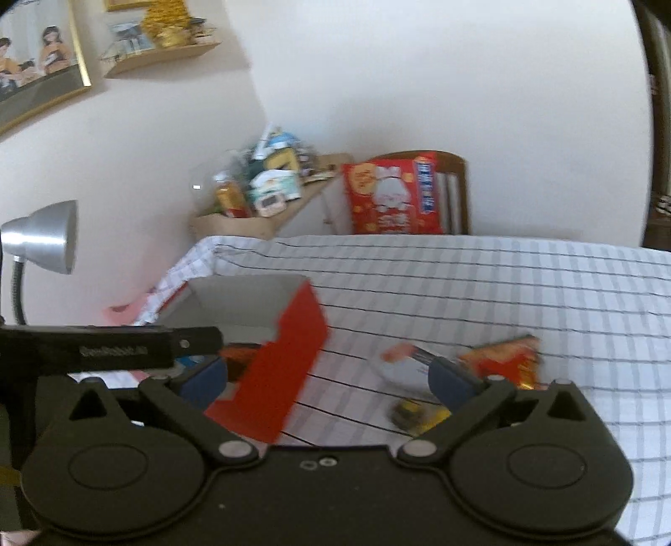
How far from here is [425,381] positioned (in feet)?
1.068

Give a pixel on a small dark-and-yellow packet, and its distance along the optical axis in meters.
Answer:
[415, 413], 0.301 meters

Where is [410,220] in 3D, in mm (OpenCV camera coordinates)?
(288, -236, 1082)

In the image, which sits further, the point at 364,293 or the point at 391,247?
the point at 391,247

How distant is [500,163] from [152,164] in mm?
1183

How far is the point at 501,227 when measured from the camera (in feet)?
3.593

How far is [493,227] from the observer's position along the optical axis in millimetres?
1112

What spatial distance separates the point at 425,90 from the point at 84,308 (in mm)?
1277

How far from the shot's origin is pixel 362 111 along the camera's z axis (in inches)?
41.82

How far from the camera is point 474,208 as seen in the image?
3.637 ft

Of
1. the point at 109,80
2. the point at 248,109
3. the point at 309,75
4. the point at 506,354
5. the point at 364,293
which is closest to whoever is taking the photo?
the point at 506,354

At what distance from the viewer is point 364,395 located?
0.368 meters

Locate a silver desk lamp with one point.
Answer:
(42,234)

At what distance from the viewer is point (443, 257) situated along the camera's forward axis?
0.543 metres

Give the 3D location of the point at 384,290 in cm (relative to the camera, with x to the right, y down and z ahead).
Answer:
(9.1, 0.6, 52.3)

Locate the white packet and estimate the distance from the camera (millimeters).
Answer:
(399, 366), 346 millimeters

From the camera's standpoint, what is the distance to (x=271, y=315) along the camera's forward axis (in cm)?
50.6

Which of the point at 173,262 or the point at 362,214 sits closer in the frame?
the point at 173,262

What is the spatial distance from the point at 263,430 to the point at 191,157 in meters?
0.934

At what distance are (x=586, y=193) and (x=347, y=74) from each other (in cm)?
101.2
